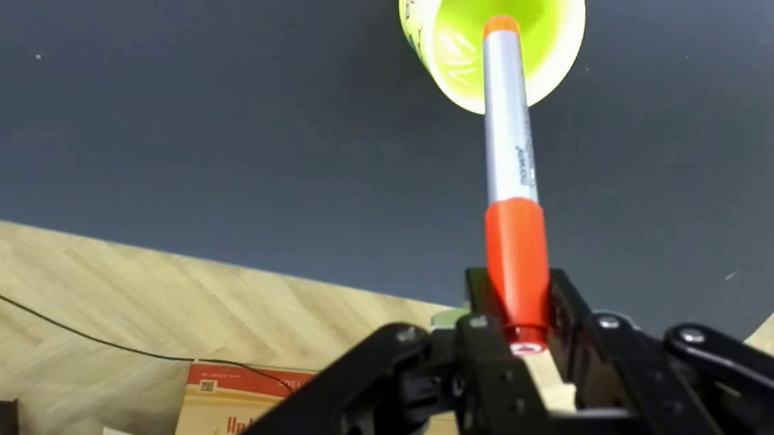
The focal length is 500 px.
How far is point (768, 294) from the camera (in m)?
0.579
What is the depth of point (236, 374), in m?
1.433
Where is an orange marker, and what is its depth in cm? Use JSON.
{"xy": [517, 263], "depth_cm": 15.7}
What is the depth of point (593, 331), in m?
0.125
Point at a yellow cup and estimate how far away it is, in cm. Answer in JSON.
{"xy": [454, 46], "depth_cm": 28.5}
